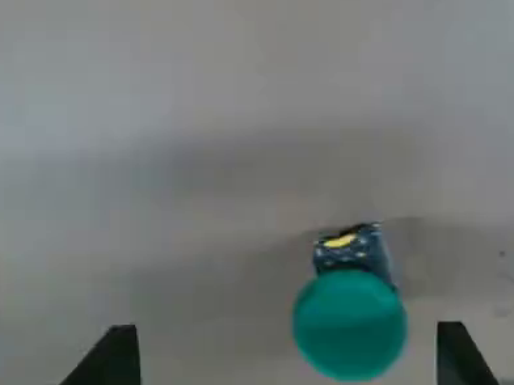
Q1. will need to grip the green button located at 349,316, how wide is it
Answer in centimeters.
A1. 3.8 centimetres

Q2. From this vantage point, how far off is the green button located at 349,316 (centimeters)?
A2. 17.0 centimetres

